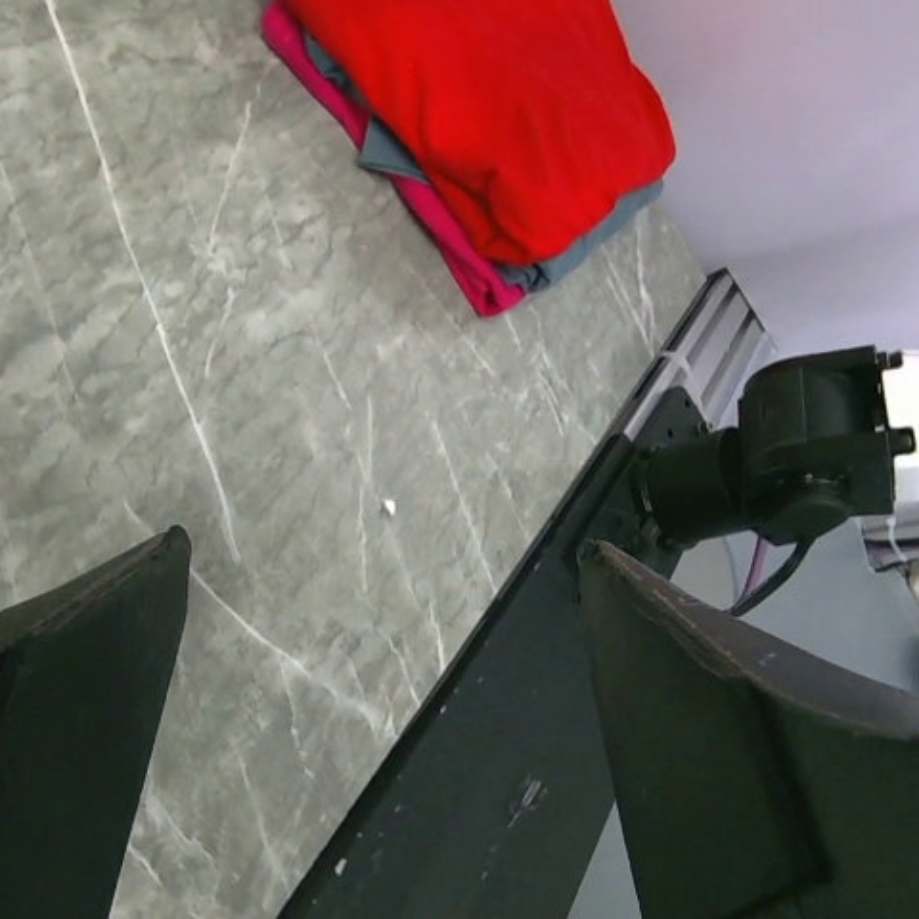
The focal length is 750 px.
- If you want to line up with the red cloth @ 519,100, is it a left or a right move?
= right
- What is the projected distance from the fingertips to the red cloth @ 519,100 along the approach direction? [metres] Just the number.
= 0.345
